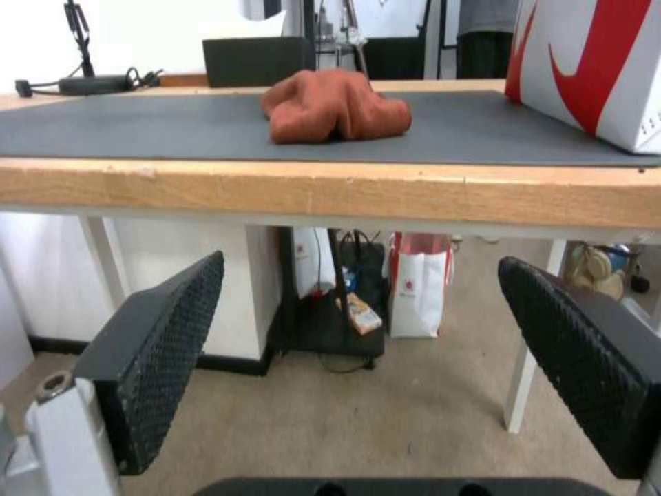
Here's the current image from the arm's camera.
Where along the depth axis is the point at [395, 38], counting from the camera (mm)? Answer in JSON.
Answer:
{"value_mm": 2494}
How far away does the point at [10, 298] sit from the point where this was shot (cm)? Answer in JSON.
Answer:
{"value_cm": 119.6}
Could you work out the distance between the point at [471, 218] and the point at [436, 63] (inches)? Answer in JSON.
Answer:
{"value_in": 97.4}
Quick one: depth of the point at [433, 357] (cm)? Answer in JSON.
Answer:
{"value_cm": 120.4}
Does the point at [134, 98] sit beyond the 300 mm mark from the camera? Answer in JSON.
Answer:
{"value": true}
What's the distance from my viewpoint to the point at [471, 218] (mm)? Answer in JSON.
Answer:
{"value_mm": 220}
